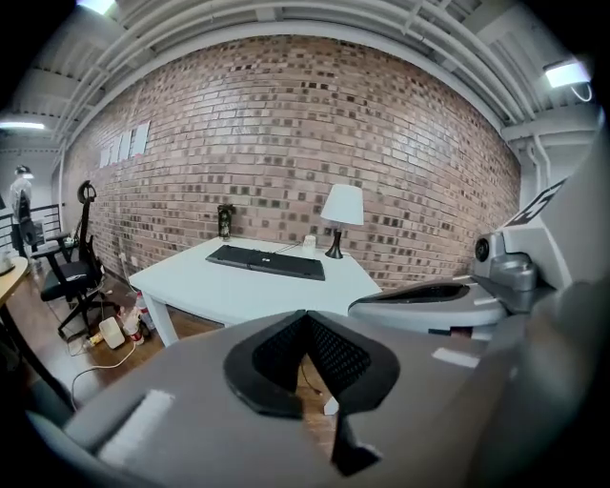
Of the spot at pixel 306,214 and the spot at pixel 364,305, the one farther from the camera is the spot at pixel 306,214.
The spot at pixel 402,273 has a depth from the camera of 90.5 cm.
Measured point to point, the spot at pixel 364,305 and the spot at pixel 306,214 are 75.0 cm apart.
